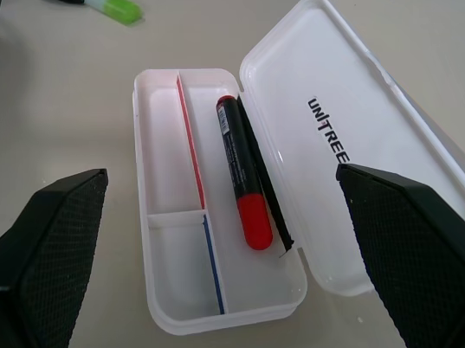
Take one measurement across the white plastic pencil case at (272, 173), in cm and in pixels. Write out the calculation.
True size ≈ 15.7 cm
Endpoints: (142, 233), (414, 109)
Apparent size = √((414 − 142)² + (233 − 109)²) = 299 px
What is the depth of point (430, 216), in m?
0.065
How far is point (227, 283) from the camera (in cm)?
19.4
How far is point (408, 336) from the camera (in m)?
0.069
